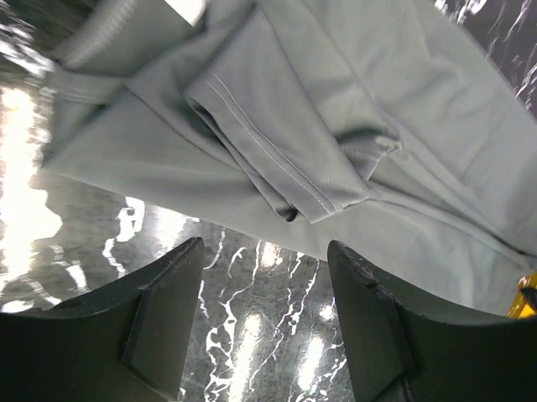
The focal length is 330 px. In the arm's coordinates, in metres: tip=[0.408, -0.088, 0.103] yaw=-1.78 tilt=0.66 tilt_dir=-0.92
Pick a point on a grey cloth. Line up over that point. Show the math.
Grey cloth: pixel (300, 125)
Going straight down, the gripper lands at: (209, 188)
Gap right in the picture ≈ 0.065 m
Gap up in the picture ≈ 0.040 m
Picture right, in the arm's axes = (cos(yaw), sin(yaw)) = (cos(-1.78), sin(-1.78)) = (-0.208, -0.978)
Picture up, in the arm's axes = (-sin(yaw), cos(yaw)) = (0.978, -0.208)
Move = gap right × picture right + gap up × picture up = 0.065 × (-0.208, -0.978) + 0.040 × (0.978, -0.208) = (0.026, -0.072) m
Goal = tip + move = (0.408, -0.088) + (0.026, -0.072) = (0.434, -0.160) m
Length of the move = √(0.026² + (-0.072)²) = 0.077 m
Lined up already (within 0.02 m)? 0.077 ≥ 0.02, so no
